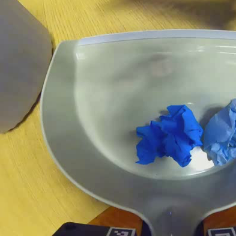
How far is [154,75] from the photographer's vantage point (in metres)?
0.138

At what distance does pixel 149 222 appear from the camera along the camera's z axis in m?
0.090

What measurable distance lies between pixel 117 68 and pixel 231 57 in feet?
0.293

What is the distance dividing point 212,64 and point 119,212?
0.439 feet

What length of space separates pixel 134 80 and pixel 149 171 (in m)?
0.078

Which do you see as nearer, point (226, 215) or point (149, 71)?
point (226, 215)

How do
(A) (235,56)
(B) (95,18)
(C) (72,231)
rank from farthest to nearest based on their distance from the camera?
(B) (95,18), (A) (235,56), (C) (72,231)

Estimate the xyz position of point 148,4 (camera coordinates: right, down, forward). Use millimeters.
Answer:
(22, -134, 165)

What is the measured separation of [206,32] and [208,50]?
0.055ft

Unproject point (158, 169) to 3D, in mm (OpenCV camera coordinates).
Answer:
(28, 42, 130)

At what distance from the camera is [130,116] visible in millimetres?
143

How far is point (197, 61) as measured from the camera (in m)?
0.128

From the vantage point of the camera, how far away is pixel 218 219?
0.076 metres

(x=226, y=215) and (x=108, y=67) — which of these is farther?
(x=108, y=67)

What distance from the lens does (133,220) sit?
0.303ft

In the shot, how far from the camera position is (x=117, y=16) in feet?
0.572

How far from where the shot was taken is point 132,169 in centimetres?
13.7
